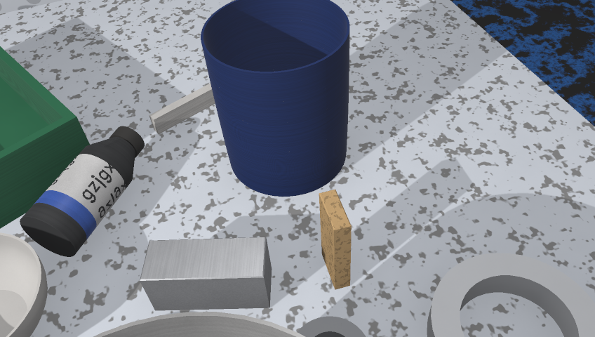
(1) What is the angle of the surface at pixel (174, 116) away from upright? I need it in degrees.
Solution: 0 deg.
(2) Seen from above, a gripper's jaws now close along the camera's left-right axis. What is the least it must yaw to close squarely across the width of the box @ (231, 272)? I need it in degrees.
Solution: 86 deg.
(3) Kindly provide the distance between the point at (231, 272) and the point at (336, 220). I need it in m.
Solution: 0.08 meters.
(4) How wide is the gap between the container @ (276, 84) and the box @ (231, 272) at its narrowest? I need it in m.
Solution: 0.07 meters.
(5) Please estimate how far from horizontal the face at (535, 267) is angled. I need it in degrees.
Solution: 0 deg.
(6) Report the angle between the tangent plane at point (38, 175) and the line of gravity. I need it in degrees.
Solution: 0 deg.
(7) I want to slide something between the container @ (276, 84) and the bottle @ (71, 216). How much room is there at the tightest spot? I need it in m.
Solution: 0.08 meters.
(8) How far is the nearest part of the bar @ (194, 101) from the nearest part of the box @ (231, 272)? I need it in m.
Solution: 0.17 meters.
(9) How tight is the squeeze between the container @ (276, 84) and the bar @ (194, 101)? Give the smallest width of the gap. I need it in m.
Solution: 0.05 meters.
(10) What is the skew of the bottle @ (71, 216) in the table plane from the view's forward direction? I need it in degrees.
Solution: 24 deg.
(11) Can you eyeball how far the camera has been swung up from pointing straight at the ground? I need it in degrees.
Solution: 43 deg.
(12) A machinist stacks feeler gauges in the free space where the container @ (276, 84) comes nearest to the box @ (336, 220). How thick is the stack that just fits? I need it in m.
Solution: 0.07 meters.
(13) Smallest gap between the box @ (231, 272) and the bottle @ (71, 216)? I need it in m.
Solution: 0.07 meters.
